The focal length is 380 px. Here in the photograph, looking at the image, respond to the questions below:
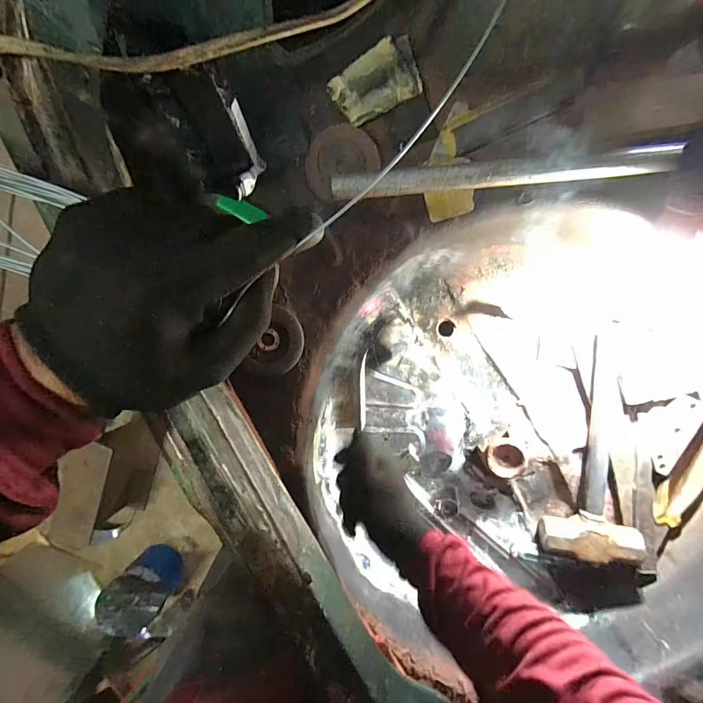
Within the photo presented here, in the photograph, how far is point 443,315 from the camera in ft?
1.968

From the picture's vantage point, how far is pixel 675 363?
1.800 ft

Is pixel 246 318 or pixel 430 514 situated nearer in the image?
pixel 246 318

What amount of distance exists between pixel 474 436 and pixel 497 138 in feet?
1.302

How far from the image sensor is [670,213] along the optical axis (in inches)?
15.89

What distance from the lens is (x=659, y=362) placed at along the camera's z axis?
54.8cm

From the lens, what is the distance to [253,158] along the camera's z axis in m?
0.419

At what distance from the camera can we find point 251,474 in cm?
23.9

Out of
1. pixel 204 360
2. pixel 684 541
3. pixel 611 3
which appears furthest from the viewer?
pixel 684 541

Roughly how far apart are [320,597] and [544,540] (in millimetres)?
478

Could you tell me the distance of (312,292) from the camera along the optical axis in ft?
1.521

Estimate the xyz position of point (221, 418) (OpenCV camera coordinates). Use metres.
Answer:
(-0.080, 0.042, 0.238)

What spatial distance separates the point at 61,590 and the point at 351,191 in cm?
166.8

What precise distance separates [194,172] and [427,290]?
350mm

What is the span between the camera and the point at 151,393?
8.64 inches

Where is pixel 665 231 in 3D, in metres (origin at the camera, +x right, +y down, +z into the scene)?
(0.347, -0.133, 0.426)

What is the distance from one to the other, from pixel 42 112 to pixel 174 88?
0.177m

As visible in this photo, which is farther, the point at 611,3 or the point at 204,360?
the point at 611,3

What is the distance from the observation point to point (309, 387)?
486mm

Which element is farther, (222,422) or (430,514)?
(430,514)

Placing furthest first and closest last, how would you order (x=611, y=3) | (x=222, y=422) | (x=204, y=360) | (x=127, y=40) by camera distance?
(x=611, y=3)
(x=127, y=40)
(x=222, y=422)
(x=204, y=360)

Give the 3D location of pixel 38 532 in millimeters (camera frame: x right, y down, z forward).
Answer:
(-1192, 687, 1463)

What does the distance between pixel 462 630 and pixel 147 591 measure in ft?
4.230
